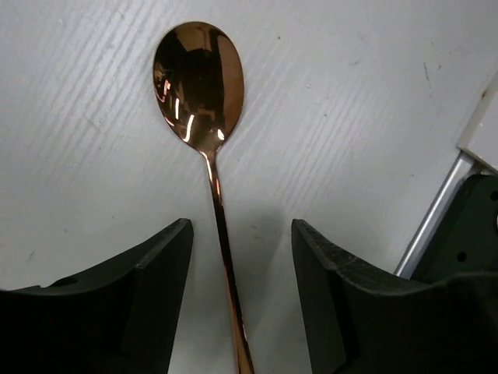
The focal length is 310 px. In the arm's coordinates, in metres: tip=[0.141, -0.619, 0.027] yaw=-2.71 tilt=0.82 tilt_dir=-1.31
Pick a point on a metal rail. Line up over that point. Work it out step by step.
Metal rail: pixel (433, 217)
Spot straight below the gripper: (238, 222)
Error right in the image ≈ 0.114 m
Error up in the image ≈ -0.003 m
Image right, in the arm's axes = (cos(yaw), sin(yaw)) = (cos(-2.71), sin(-2.71)) = (-0.908, -0.418)
Image up, in the arm's axes = (-sin(yaw), cos(yaw)) = (0.418, -0.908)
Move = error right · image right + error up · image up = 0.114 · (-0.908, -0.418) + (-0.003) · (0.418, -0.908) = (-0.105, -0.045) m
Target = tip + move = (0.141, -0.619) + (-0.105, -0.045) = (0.036, -0.664) m
Length of the move = √((-0.105)² + (-0.045)²) = 0.114 m
Lined up to begin with (within 0.02 m)? 0.114 ≥ 0.02, so no
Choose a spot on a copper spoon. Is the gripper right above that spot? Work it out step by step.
Copper spoon: pixel (198, 78)
Spot straight below the gripper: (238, 222)
Error right in the image ≈ -0.019 m
Error up in the image ≈ 0.067 m
Image right, in the arm's axes = (cos(yaw), sin(yaw)) = (cos(-2.71), sin(-2.71)) = (-0.908, -0.418)
Image up, in the arm's axes = (-sin(yaw), cos(yaw)) = (0.418, -0.908)
Move = error right · image right + error up · image up = -0.019 · (-0.908, -0.418) + 0.067 · (0.418, -0.908) = (0.045, -0.053) m
Target = tip + move = (0.141, -0.619) + (0.045, -0.053) = (0.186, -0.672) m
Length of the move = √(0.045² + (-0.053)²) = 0.070 m
Lined up (within 0.02 m)? 0.070 ≥ 0.02, so no
